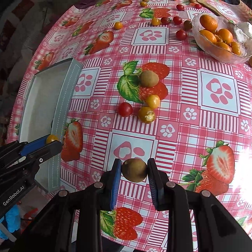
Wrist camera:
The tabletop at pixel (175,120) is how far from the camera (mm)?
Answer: Approx. 155 millimeters.
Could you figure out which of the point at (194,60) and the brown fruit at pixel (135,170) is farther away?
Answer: The point at (194,60).
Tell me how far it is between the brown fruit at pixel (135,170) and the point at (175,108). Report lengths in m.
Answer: Approx. 0.104 meters.
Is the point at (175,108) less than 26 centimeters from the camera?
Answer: Yes.
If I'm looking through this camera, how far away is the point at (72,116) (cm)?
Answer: Approx. 22.2 centimeters.
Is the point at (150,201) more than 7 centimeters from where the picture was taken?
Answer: Yes.
